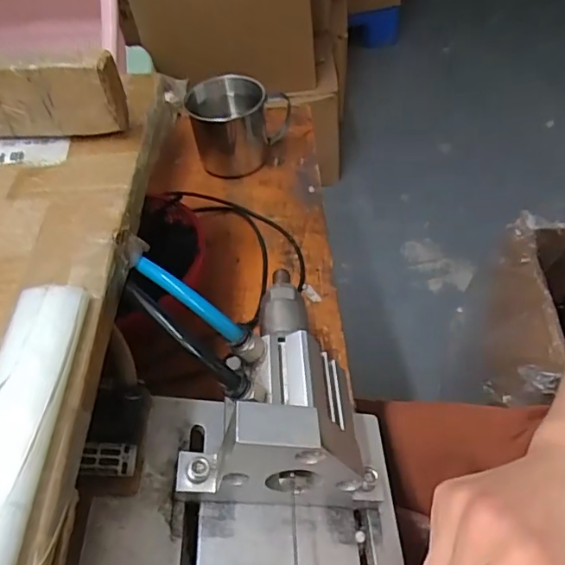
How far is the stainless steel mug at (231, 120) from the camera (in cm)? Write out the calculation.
Endpoints: (184, 107), (290, 107)
Actual size ≈ 10.1 cm
Size in the image = 290 - 184 = 106 px
Focal length ≈ 530 px
Distance from the camera = focal length * actual size / size in the image = 530 * 10.1 / 106 = 50.5 cm
